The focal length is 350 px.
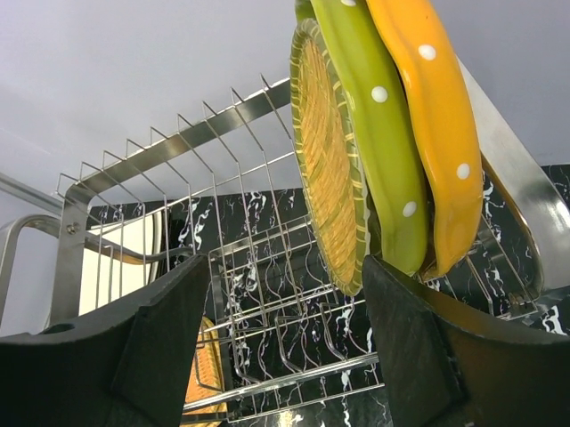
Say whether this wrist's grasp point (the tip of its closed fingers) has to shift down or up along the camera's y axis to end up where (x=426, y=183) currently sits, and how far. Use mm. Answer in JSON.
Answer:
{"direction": "up", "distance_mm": 34}

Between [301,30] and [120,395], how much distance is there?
0.214 m

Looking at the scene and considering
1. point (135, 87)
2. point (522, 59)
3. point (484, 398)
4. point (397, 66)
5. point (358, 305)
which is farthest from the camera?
point (358, 305)

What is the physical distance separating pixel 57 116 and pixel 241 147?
0.306 metres

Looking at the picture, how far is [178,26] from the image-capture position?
1.278ft

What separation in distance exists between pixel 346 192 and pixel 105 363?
195 millimetres

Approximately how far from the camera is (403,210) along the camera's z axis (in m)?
0.145

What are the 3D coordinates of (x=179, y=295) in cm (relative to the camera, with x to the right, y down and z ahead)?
(-3.4, 2.5, 10.9)

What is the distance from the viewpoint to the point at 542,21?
1.133 feet

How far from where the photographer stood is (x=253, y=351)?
613 millimetres

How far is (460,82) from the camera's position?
0.133 meters

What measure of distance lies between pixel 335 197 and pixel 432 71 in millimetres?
147

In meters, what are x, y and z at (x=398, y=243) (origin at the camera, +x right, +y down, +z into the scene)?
(0.049, 0.012, 0.156)

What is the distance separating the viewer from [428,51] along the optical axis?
0.421ft

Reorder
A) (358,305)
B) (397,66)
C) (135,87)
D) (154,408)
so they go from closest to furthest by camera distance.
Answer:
(154,408)
(397,66)
(135,87)
(358,305)

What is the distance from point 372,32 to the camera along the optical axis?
141 millimetres

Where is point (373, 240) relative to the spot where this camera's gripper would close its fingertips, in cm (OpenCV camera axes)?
(4.2, -0.8, 1.5)

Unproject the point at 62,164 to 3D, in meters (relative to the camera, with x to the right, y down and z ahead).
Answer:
(-0.475, -0.112, 0.727)

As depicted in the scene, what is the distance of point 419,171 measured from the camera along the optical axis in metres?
0.142

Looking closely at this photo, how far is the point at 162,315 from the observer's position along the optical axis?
0.094m

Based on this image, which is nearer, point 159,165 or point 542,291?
point 542,291

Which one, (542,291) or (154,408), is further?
(542,291)

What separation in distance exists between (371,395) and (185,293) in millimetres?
496

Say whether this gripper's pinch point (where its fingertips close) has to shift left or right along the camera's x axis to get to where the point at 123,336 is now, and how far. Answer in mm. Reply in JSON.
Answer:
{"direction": "left", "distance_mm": 33}

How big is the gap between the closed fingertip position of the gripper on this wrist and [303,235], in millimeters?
522

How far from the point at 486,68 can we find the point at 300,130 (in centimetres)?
25.4

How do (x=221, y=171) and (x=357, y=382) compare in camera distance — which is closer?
(x=357, y=382)
